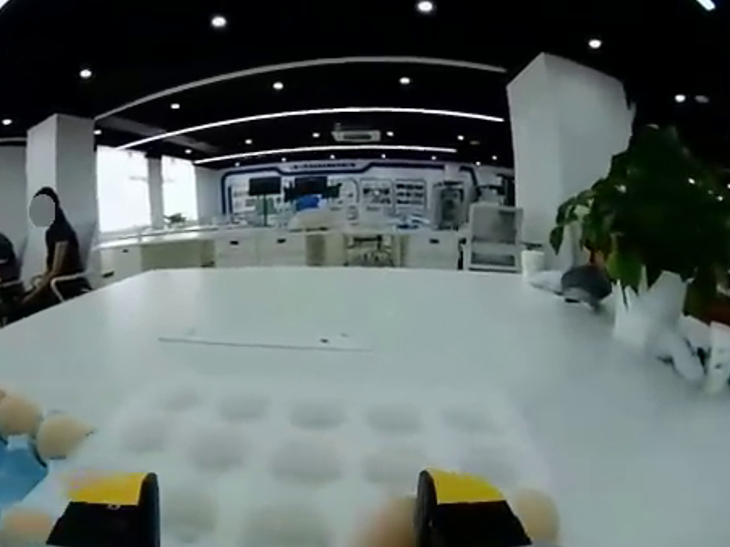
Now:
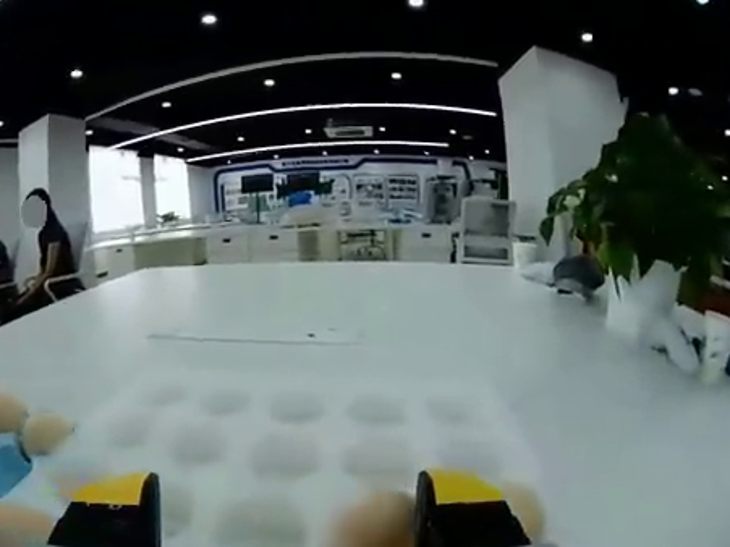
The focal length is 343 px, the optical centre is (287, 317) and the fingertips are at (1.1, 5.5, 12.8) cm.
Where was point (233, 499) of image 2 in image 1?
[255, 505]
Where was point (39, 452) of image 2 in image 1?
[54, 456]
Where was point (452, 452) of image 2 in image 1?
[470, 460]
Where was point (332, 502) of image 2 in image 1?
[355, 509]
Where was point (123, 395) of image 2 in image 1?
[137, 399]
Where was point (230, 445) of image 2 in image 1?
[250, 452]
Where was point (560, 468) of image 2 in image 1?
[568, 475]
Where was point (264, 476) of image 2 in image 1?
[286, 483]
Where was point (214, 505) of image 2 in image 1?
[237, 512]
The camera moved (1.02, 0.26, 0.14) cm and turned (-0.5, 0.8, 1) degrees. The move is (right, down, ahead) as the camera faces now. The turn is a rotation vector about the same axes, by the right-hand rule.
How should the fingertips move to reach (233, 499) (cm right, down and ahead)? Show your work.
Same point in image 1: (255, 505)
Lens distortion: too large to triangulate
Depth by eye ~ 15.1 cm
Right of the camera ~ -2.6 cm
Down from the camera ~ 9.0 cm
From the fingertips = (right, down, depth) - fingertips = (-2.6, 9.0, 15.1) - (1.1, 5.5, 12.8) = (-3.7, 3.5, 2.3) cm
Between the fingers? no
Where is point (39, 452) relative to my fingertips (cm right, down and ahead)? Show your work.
Same point in image 1: (54, 456)
Lens distortion: too large to triangulate
Depth by eye ~ 17.0 cm
Right of the camera ~ -16.4 cm
Down from the camera ~ 9.0 cm
From the fingertips = (right, down, depth) - fingertips = (-16.4, 9.0, 17.0) - (1.1, 5.5, 12.8) = (-17.5, 3.5, 4.2) cm
Between the fingers? no
